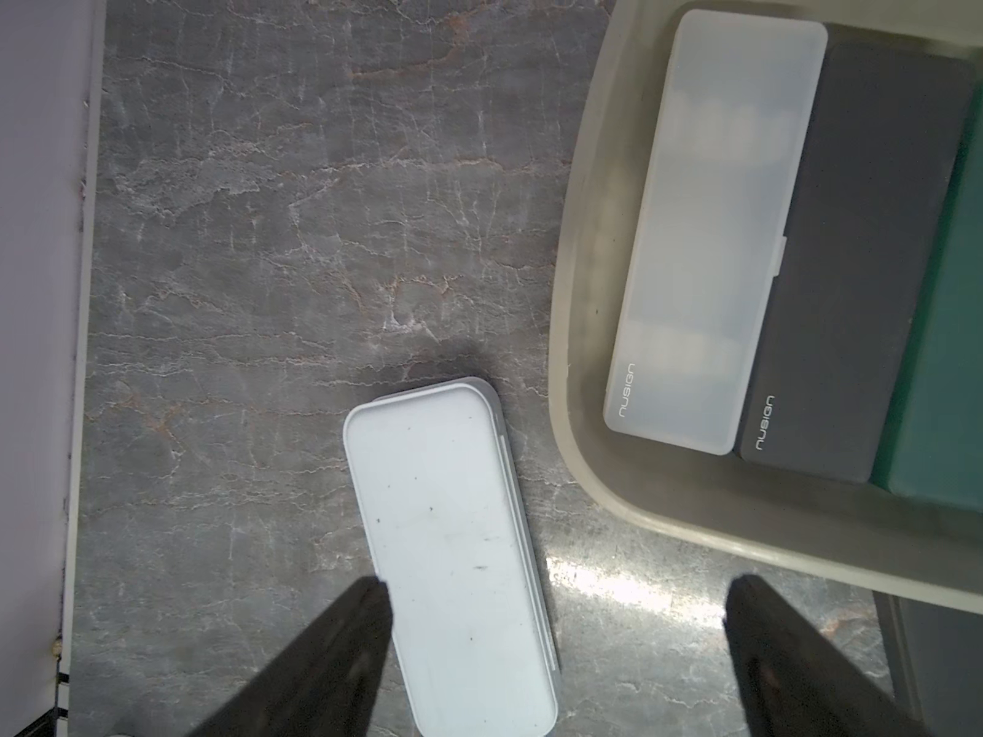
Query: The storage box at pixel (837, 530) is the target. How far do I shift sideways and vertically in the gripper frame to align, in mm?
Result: 140 mm to the right and 70 mm down
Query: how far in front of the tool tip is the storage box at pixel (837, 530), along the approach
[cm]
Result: Around 8.2 cm
